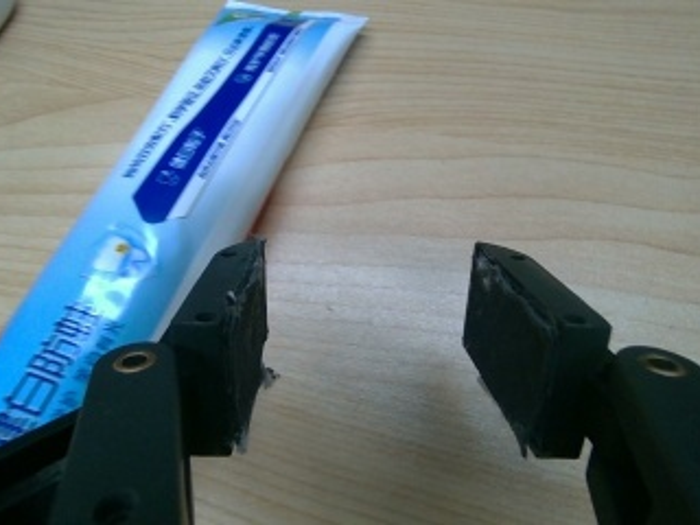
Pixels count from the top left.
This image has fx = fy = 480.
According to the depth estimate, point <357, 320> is 13.3 cm from the camera.
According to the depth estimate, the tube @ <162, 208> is 11.5 cm from the camera.
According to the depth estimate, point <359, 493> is 11.3 cm from the camera.
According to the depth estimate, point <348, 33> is 17.3 cm from the camera.
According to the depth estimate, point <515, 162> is 15.6 cm from the camera.
